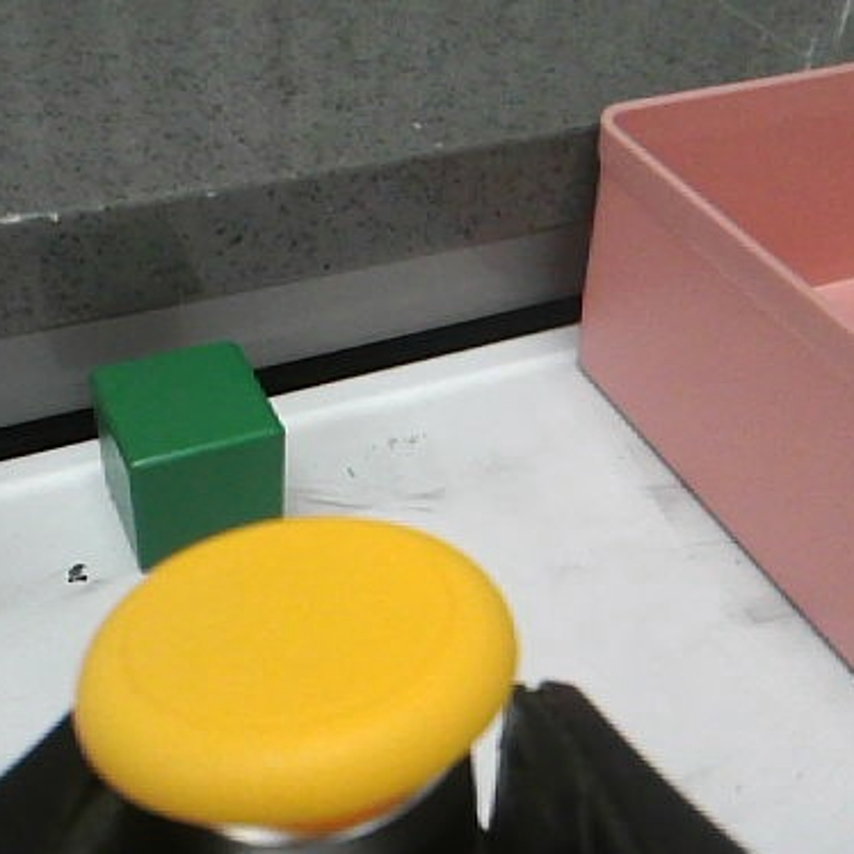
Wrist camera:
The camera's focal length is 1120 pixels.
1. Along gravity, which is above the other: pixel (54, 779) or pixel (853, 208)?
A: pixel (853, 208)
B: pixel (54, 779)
B: pixel (54, 779)
